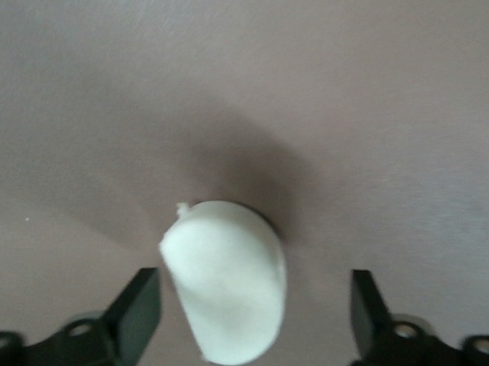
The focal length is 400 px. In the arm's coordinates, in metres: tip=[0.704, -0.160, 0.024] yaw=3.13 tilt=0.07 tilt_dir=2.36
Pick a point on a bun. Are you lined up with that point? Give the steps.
Bun: pixel (226, 280)
Spot straight below the gripper: (254, 299)
Gap right in the picture ≈ -0.010 m
Gap up in the picture ≈ 0.011 m
Picture right, in the arm's axes = (cos(yaw), sin(yaw)) = (cos(3.13), sin(3.13)) = (-1.000, 0.012)
Picture up, in the arm's axes = (-sin(yaw), cos(yaw)) = (-0.012, -1.000)
Move = gap right × picture right + gap up × picture up = -0.010 × (-1.000, 0.012) + 0.011 × (-0.012, -1.000) = (0.010, -0.011) m
Target = tip + move = (0.704, -0.160) + (0.010, -0.011) = (0.714, -0.171) m
Distance to move = √(0.010² + (-0.011)²) = 0.015 m
Lined up (within 0.02 m)? 0.015 < 0.02, so yes
